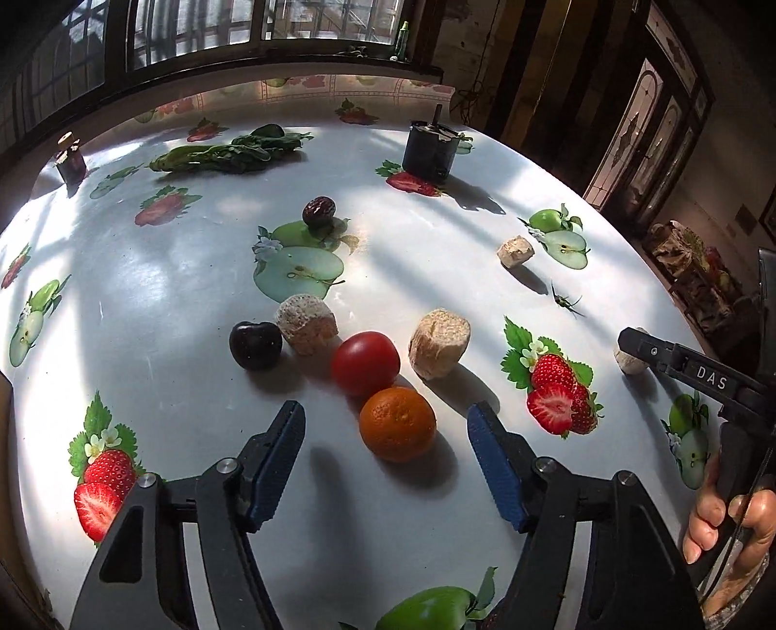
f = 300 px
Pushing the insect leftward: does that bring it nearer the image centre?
yes
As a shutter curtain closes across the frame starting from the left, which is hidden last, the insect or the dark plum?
the insect
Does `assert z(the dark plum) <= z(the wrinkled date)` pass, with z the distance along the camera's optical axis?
yes
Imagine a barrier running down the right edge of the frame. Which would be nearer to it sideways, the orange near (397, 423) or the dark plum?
the orange
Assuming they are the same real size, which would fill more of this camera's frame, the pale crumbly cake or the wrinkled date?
the pale crumbly cake
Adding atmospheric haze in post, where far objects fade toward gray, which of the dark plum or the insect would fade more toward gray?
the insect
